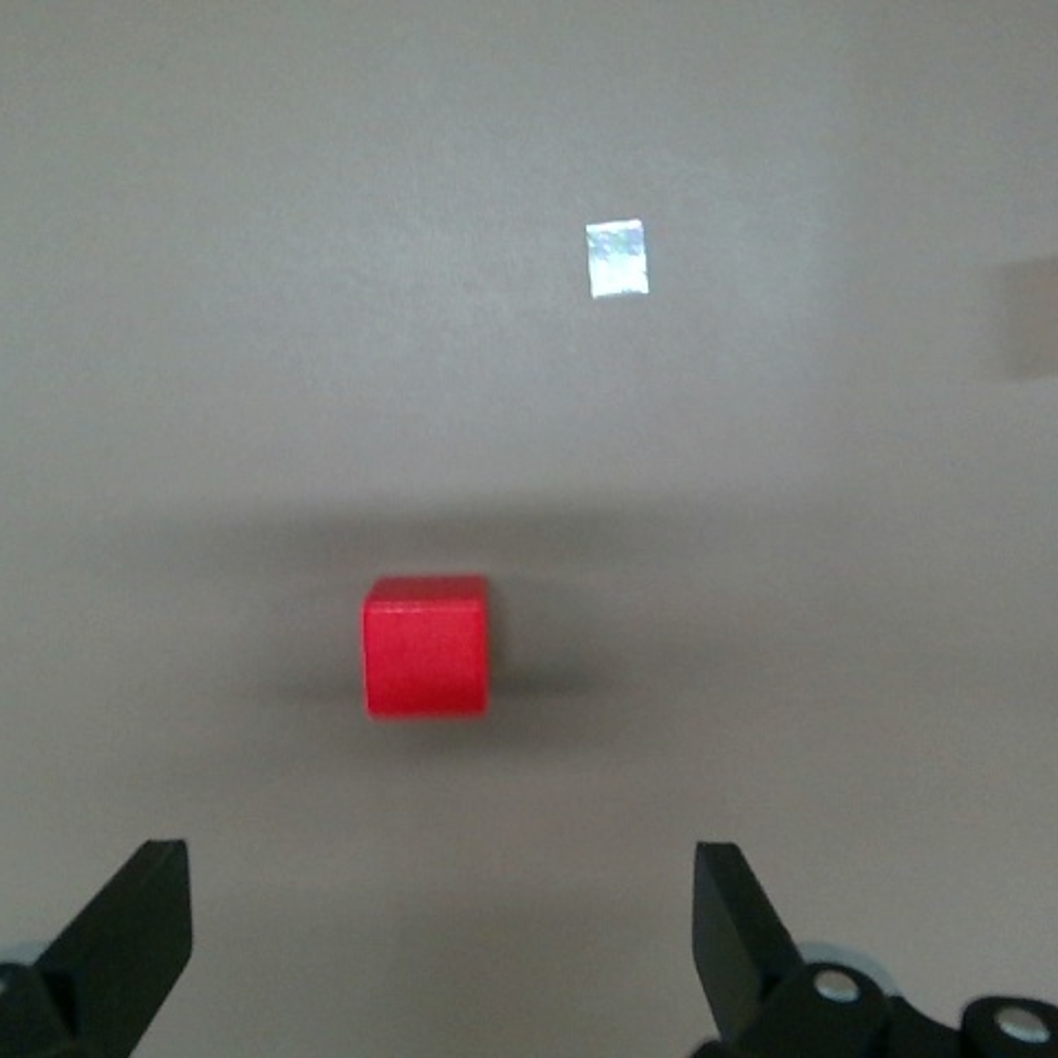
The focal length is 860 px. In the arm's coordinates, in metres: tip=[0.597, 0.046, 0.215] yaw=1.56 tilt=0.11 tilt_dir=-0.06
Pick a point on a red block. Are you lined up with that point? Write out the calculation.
Red block: pixel (426, 622)
Spot straight below the gripper: (474, 607)
Gap right in the image ~ -0.019 m
Gap up in the image ~ -0.005 m
Image right, in the arm's axes = (cos(yaw), sin(yaw)) = (cos(1.56), sin(1.56)) = (0.011, 1.000)
Image up, in the arm's axes = (-sin(yaw), cos(yaw)) = (-1.000, 0.011)
Move = gap right * image right + gap up * image up = -0.019 * (0.011, 1.000) + (-0.005) * (-1.000, 0.011) = (0.005, -0.019) m
New position = tip + move = (0.597, 0.046) + (0.005, -0.019) = (0.602, 0.027) m
Distance to move = sqrt(0.005**2 + (-0.019)**2) = 0.01965 m
Lined up (within 0.02 m)? 0.01965 < 0.02, so yes
